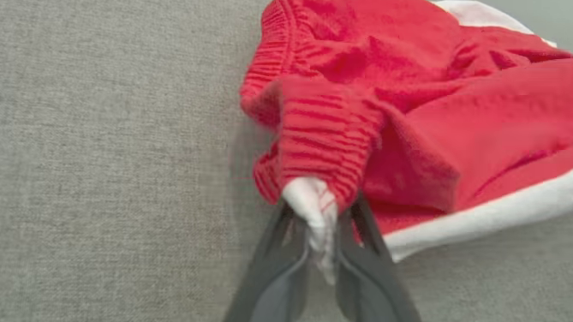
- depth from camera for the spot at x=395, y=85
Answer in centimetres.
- 21.9 centimetres
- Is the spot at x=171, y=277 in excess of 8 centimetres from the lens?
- yes
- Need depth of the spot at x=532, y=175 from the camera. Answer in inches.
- 6.0 inches
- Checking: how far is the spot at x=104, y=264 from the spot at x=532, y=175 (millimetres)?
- 158 millimetres
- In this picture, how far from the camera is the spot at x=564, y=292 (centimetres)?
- 20.5 centimetres
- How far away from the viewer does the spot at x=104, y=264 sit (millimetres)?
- 147 millimetres
